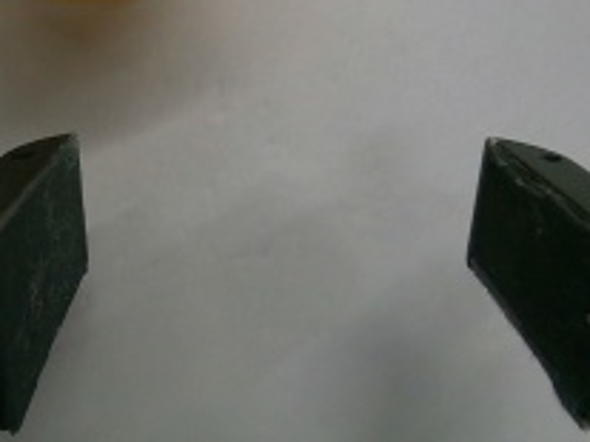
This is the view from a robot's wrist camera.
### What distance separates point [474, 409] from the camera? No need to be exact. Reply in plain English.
Along the camera's viewing axis, point [474, 409] is 12 cm out.

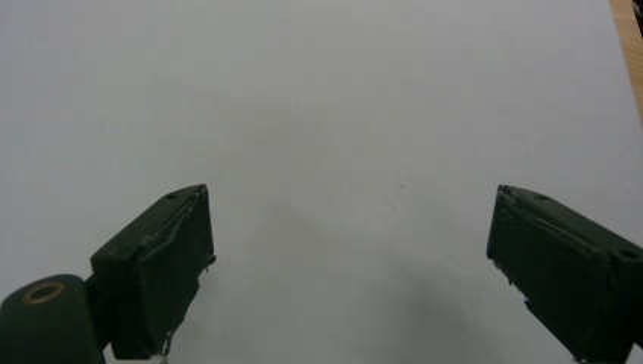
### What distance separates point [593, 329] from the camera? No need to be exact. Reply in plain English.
Along the camera's viewing axis, point [593, 329] is 6 cm out.

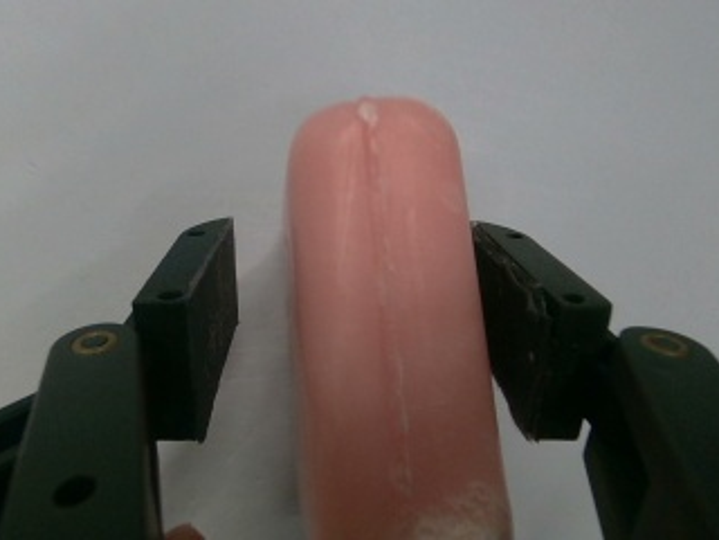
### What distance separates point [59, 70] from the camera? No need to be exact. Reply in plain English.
Along the camera's viewing axis, point [59, 70] is 13 cm out.

